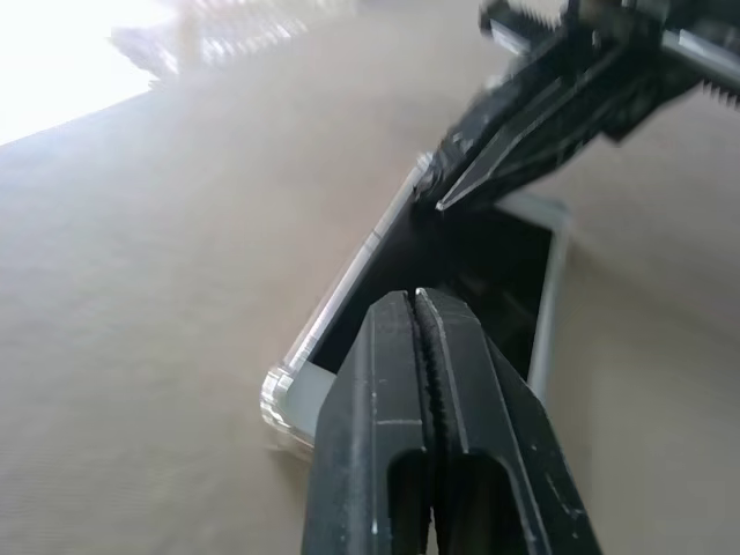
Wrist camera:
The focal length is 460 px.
Prompt: Say the depth of the spot at column 39, row 350. Round it.
Response: 11 centimetres

Prompt: The spot at column 71, row 179 is how far from the spot at column 127, row 386? Round it.
Response: 9 centimetres

Prompt: I need the depth offset of the spot at column 528, row 146 relative to the spot at column 127, row 386, please. Round it.
Response: 3 centimetres

Prompt: Distance of the spot at column 260, row 402 from the lens? Round it.
Response: 11 centimetres

Prompt: Can you estimate how far the spot at column 193, row 330 is from the spot at column 528, row 146? Round it.
Response: 11 centimetres

